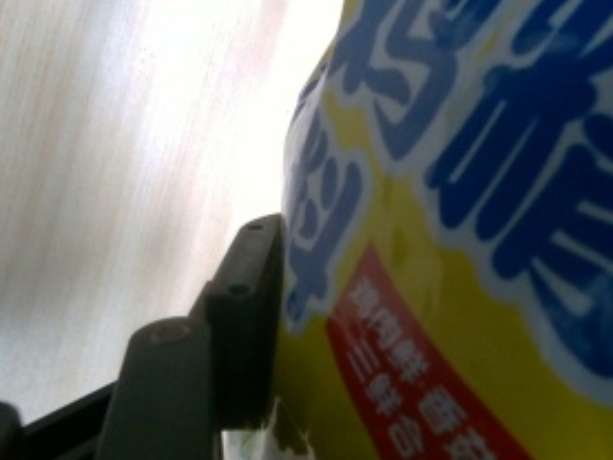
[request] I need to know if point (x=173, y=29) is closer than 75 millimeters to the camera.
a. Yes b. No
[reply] b
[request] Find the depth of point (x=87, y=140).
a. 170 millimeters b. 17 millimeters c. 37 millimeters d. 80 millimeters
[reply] a
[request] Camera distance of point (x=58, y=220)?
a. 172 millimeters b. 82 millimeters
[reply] a
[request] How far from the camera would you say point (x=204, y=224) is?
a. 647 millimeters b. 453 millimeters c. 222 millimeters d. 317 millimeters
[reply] c
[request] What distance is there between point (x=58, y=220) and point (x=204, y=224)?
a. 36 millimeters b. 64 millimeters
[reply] b
